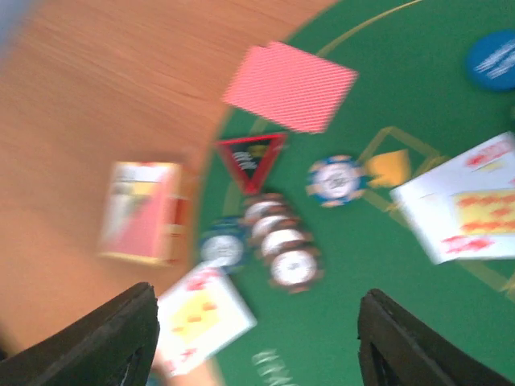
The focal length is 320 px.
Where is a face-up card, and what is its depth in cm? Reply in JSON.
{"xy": [203, 314], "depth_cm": 26.5}
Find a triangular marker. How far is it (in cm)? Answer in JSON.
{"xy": [249, 157], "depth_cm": 27.5}
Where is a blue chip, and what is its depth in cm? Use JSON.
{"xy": [491, 60], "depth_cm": 23.8}
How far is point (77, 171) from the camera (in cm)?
34.6
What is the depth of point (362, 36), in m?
0.278
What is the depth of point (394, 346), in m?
0.070
